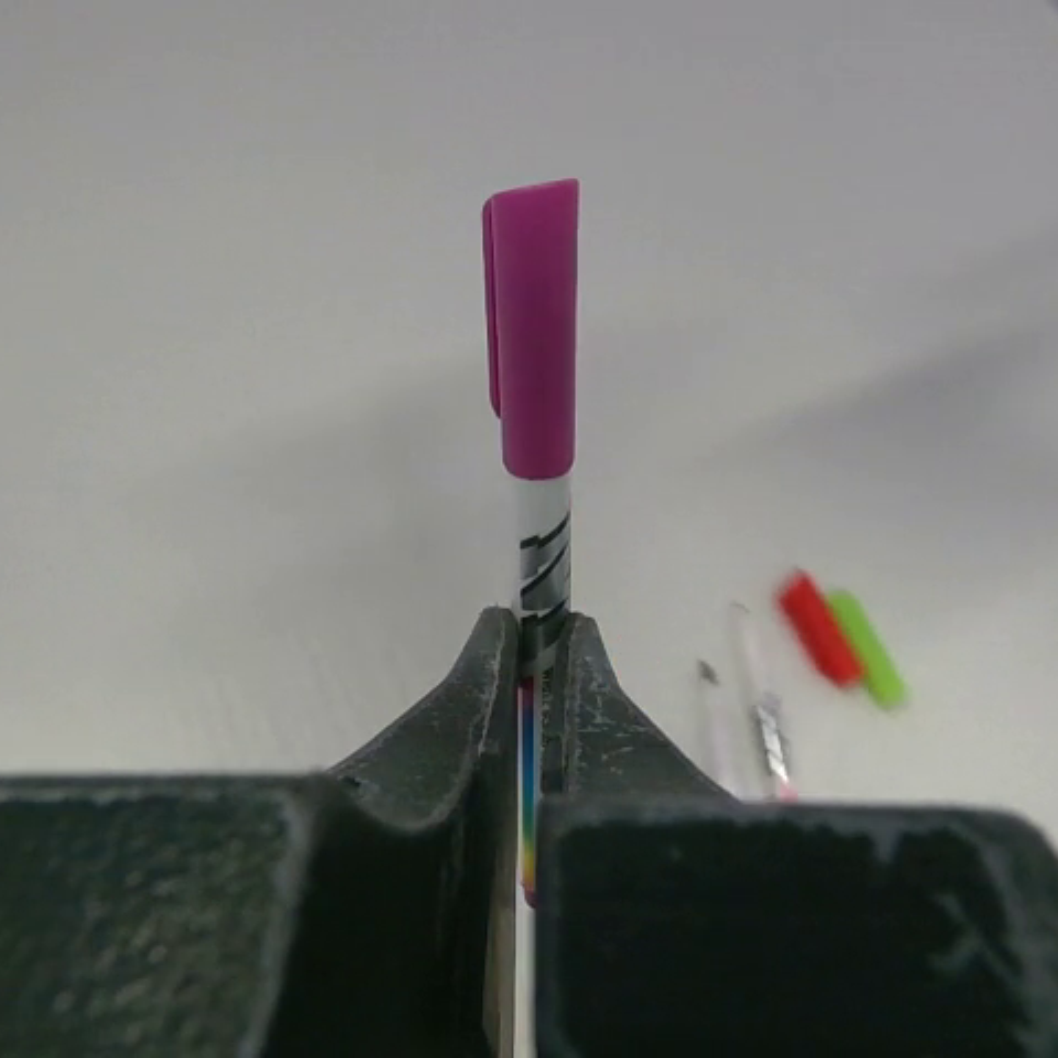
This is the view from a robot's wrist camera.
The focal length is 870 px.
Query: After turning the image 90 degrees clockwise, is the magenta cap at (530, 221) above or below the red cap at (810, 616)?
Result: above
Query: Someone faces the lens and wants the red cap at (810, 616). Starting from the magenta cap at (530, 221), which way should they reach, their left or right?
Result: left
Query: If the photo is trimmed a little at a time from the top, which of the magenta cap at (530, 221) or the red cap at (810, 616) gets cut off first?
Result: the magenta cap
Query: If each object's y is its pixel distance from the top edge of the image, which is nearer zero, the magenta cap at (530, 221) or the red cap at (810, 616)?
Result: the magenta cap
